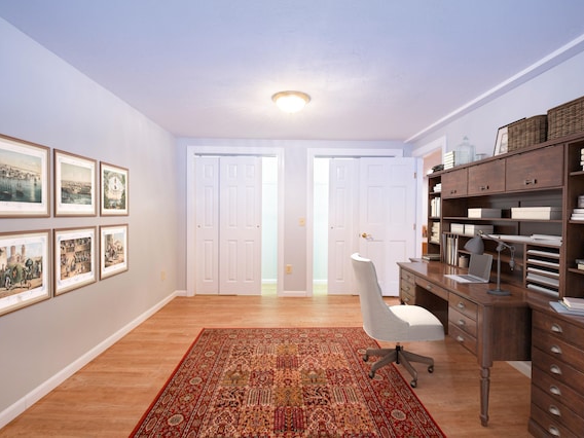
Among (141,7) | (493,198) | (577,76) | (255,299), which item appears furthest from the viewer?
(255,299)

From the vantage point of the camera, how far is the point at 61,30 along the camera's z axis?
1.99 m

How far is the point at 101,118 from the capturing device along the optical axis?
2864 millimetres

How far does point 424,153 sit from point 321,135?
1572 mm

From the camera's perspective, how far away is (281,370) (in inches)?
101

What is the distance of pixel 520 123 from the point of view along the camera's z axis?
2.23m

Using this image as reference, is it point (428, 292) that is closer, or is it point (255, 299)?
point (428, 292)

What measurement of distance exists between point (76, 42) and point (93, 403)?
2.56m

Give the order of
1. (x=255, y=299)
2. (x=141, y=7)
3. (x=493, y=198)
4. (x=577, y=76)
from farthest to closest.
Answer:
(x=255, y=299)
(x=493, y=198)
(x=577, y=76)
(x=141, y=7)

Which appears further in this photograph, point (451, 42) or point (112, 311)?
point (112, 311)

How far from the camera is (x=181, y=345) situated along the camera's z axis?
120 inches

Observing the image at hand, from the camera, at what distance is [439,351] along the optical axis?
9.65ft

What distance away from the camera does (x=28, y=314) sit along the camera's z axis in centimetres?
207

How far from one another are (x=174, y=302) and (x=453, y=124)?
14.8 feet

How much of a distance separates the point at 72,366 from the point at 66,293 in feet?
2.02

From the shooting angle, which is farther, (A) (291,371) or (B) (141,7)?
(A) (291,371)

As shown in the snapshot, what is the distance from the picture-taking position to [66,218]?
2.44 m

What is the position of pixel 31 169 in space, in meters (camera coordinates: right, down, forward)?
(-1.82, -0.35, 2.10)

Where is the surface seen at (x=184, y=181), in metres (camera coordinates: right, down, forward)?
(-1.71, -0.60, 4.77)

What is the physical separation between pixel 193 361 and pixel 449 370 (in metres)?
2.27

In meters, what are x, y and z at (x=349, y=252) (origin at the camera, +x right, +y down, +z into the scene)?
(0.94, 0.55, 4.85)

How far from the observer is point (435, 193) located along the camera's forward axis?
3.56 m

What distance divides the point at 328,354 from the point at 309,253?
208cm
